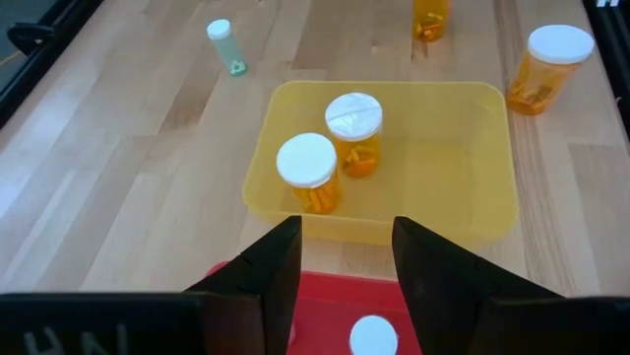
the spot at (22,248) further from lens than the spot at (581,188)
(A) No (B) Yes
(B) Yes
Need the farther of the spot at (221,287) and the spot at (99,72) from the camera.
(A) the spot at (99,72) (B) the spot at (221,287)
(A) the spot at (99,72)
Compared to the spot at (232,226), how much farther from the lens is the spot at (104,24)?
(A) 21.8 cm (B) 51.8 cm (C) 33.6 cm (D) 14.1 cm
(A) 21.8 cm
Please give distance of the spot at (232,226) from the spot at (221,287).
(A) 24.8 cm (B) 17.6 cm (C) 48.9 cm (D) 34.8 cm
(A) 24.8 cm
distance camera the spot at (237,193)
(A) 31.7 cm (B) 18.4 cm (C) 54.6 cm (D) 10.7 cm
(A) 31.7 cm
